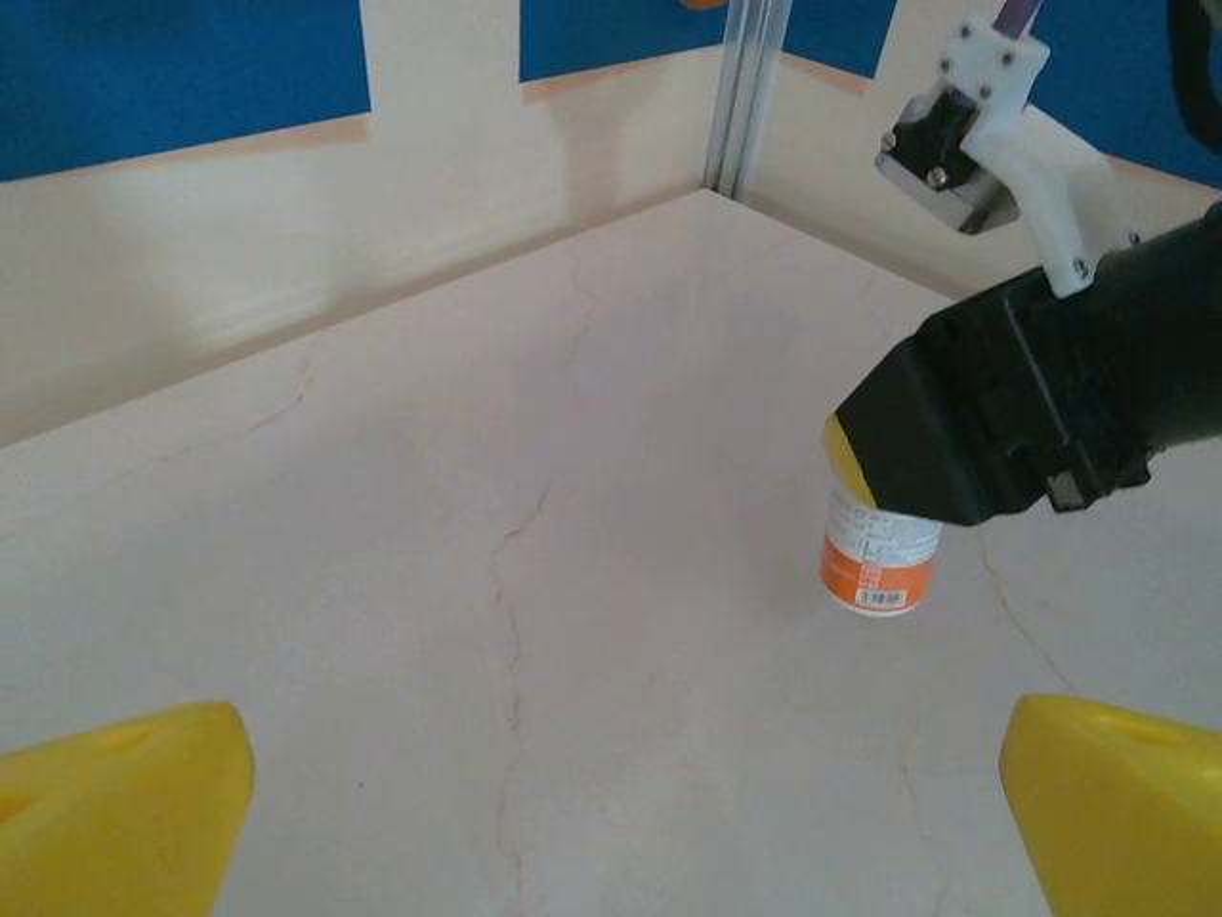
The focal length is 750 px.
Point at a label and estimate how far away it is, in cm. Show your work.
Location: (875, 564)
Opposite edges: (823, 542), (929, 573)
Size in the image = sqrt((929 - 823)**2 + (573 - 542)**2) = 110 px
True size ~ 4.2 cm
Distance = focal length * true size / size in the image = 750 * 4.2 / 110 = 28.6 cm
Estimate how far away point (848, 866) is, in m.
0.283
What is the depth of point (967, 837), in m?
0.294
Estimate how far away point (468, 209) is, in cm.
57.8
